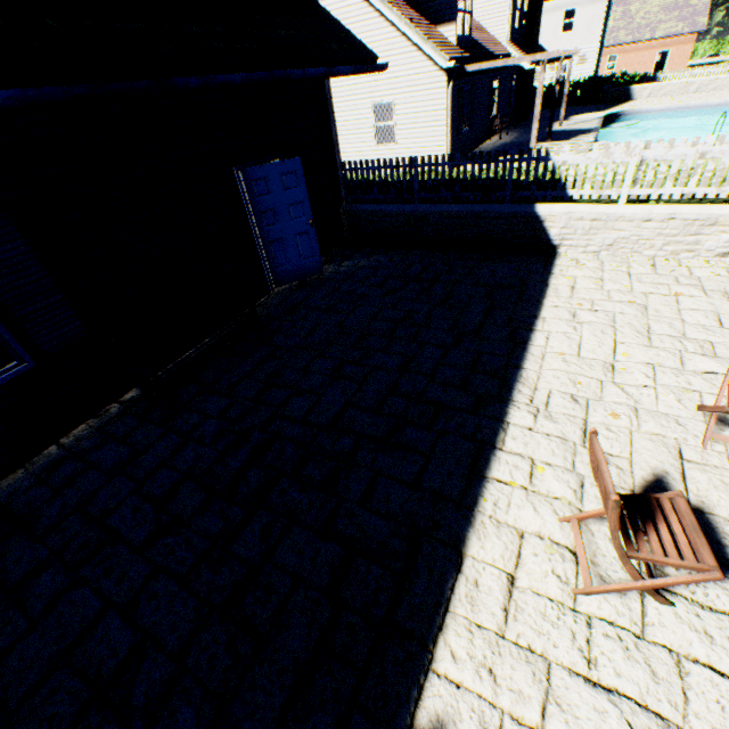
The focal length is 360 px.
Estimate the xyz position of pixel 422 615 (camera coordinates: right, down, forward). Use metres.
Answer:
(0.41, 1.80, 2.62)

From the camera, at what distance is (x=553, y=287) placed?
6117mm

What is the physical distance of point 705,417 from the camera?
366 centimetres

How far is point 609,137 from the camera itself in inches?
832

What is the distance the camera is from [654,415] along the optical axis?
12.3ft

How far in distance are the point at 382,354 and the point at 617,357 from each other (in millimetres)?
2981

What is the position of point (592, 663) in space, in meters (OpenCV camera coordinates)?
(1.44, 1.88, 2.30)

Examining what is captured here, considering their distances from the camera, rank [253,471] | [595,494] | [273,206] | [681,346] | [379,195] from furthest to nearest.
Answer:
[379,195] → [273,206] → [681,346] → [253,471] → [595,494]

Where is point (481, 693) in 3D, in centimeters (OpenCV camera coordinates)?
(72, 203, 225)

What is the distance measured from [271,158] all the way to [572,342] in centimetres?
598

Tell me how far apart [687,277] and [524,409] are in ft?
14.0

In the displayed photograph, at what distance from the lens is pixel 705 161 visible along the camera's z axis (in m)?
11.2

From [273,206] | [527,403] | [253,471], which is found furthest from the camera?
[273,206]

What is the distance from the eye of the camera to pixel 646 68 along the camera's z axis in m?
43.0

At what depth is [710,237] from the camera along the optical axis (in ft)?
19.7

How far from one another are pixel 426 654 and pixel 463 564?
66cm

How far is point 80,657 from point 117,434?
2499 millimetres

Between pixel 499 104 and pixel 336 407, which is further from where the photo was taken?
pixel 499 104

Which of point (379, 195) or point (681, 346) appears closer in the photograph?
point (681, 346)

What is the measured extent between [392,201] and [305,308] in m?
6.78

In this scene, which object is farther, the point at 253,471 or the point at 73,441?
the point at 73,441

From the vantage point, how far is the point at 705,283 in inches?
222

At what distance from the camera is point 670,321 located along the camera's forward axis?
16.3 ft
